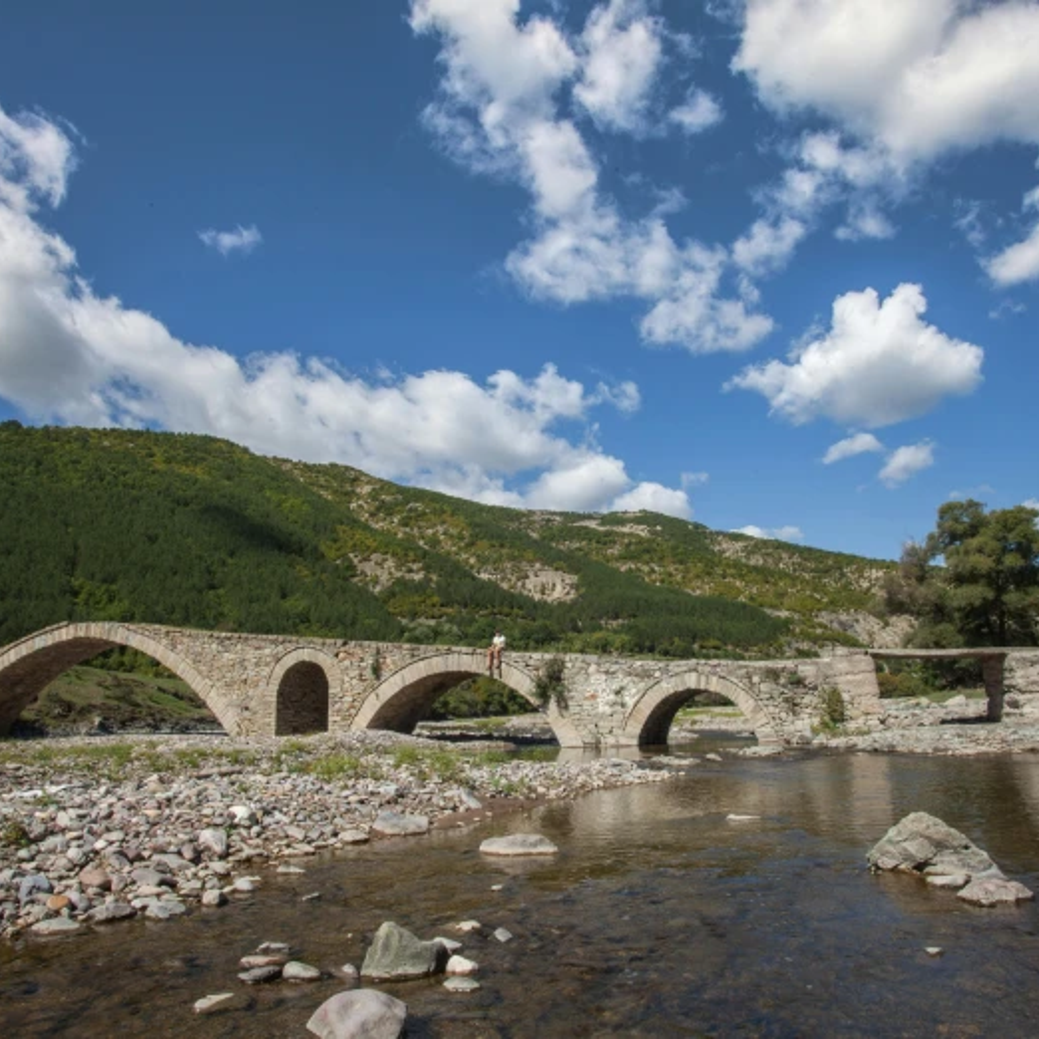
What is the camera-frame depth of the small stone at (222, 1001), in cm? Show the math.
Opposite edges: (191, 1008), (245, 995)
True span across the line of sight ≈ 32.8 cm
Apparent span = √((245 − 191)² + (1008 − 995)²) = 56 px
Focal length ≈ 800 px
Distance = focal length × true span ÷ apparent span = 800 × 32.8 ÷ 56 = 468.6 cm
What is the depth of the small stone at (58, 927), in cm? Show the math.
Opposite edges: (29, 930), (81, 923)
True span across the line of sight ≈ 39.7 cm
Apparent span = √((81 − 29)² + (930 − 923)²) = 52 px
Distance = focal length × true span ÷ apparent span = 800 × 39.7 ÷ 52 = 610.8 cm
